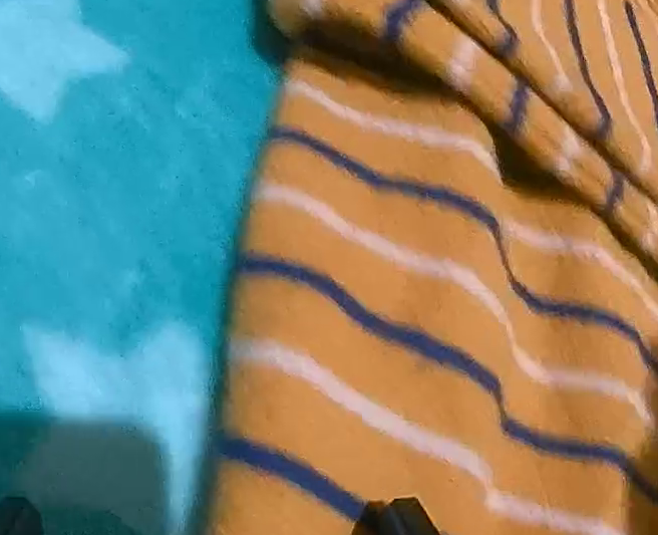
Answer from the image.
(1) Guess how far the spot at pixel (467, 395) is from the lens. Answer in inches.
Solution: 5.5 in.
(2) Guess how far the spot at pixel (392, 509) is from the lens. Answer in inches.
Solution: 4.2 in.
(3) Guess how far the spot at pixel (221, 307) is from the lens. Answer in inches.
Solution: 5.8 in.
(4) Guess how far the spot at pixel (41, 154) is from the lens. Answer in inches.
Solution: 5.7 in.
